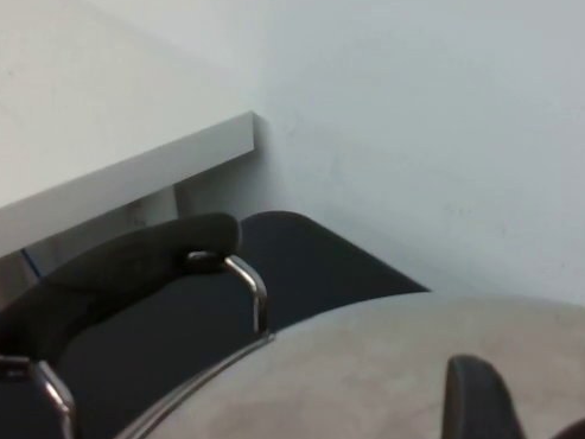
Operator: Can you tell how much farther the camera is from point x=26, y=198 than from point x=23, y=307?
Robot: Measured from the camera, point x=26, y=198 sits behind point x=23, y=307 by 0.246 metres.
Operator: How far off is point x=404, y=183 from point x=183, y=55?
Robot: From point x=183, y=55 to point x=404, y=183 it is 0.226 metres.
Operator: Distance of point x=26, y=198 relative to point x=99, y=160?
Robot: The distance of point x=99, y=160 from point x=26, y=198 is about 0.051 metres.
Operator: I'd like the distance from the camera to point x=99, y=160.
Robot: Looking through the camera, point x=99, y=160 is about 0.459 metres away.
